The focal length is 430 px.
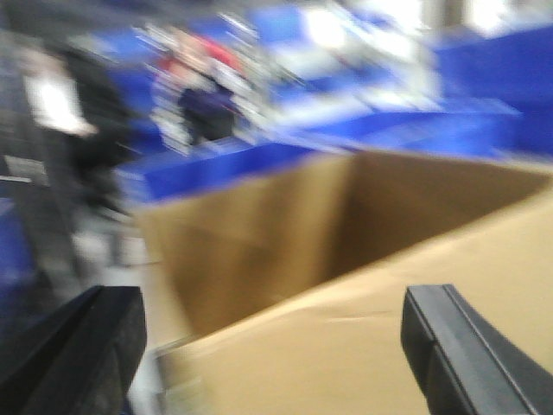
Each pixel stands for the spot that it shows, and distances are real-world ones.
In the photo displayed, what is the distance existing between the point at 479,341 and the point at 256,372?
0.141 metres

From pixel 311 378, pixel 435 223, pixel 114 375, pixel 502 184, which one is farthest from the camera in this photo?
pixel 435 223

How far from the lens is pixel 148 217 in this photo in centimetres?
48.0

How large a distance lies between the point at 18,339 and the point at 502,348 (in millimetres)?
90

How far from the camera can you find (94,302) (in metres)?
0.096

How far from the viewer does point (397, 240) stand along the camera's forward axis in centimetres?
56.1

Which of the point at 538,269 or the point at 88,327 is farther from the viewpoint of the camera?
the point at 538,269

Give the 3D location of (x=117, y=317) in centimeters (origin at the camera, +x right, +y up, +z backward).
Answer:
(-3.2, -2.7, -9.0)

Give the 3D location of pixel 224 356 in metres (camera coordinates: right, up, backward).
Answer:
(-0.020, -0.076, -0.193)

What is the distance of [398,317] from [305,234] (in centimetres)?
37.6

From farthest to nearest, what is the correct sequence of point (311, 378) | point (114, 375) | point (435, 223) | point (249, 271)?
point (249, 271) → point (435, 223) → point (311, 378) → point (114, 375)

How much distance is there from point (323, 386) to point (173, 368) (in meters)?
0.077

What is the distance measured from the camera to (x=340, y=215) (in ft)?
2.016

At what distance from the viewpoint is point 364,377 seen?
0.734ft

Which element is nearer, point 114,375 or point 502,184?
point 114,375

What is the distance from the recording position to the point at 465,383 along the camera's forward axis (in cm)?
7.1

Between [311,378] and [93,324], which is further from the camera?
[311,378]

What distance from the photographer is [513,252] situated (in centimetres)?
27.8

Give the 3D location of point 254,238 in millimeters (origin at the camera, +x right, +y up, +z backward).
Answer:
(-17, -66, -564)

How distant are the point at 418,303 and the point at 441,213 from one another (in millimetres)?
429

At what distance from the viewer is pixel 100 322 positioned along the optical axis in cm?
8.8

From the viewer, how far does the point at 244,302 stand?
0.580 m

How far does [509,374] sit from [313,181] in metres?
0.513
